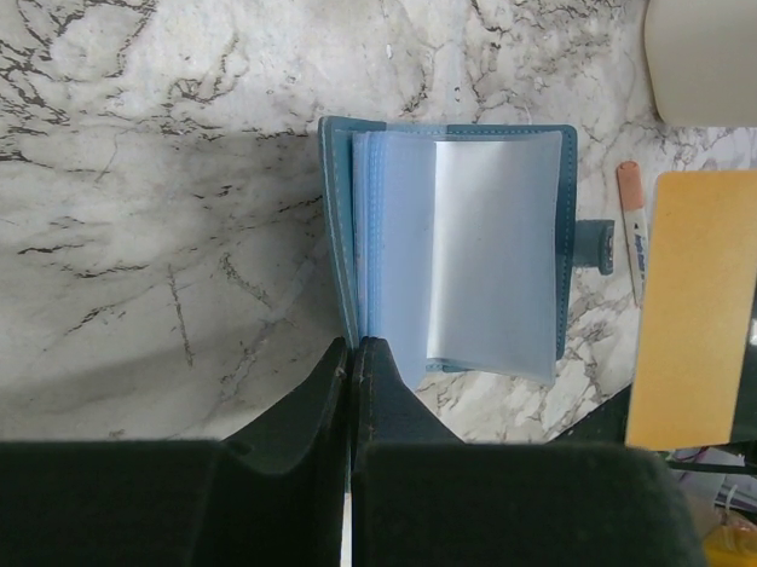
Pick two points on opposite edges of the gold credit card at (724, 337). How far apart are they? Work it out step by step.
Actual size ≈ 8.2 cm
Edges: (712, 444), (745, 170)
Size in the image = √((745 - 712)² + (444 - 170)²) = 276 px
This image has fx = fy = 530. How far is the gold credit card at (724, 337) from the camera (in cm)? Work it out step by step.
Distance from the camera = focal length · actual size / size in the image = 530 · 8.2 / 276 = 15.7 cm
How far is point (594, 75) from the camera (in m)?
0.285
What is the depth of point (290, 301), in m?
0.179
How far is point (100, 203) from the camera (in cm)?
13.3
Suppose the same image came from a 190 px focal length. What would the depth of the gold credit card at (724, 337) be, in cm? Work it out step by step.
Distance from the camera = focal length · actual size / size in the image = 190 · 8.2 / 276 = 5.6 cm
